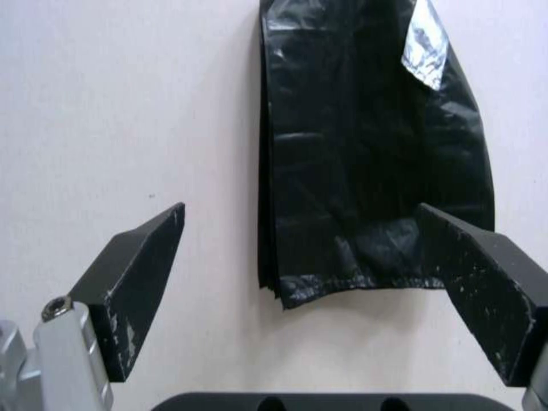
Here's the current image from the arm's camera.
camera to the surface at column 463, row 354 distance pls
About 51.1 cm
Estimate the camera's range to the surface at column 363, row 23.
About 35.1 cm
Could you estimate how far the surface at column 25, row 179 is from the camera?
About 36.2 cm
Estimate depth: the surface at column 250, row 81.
About 39.1 cm
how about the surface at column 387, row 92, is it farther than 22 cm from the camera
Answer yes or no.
Yes
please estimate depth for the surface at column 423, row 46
About 36.1 cm
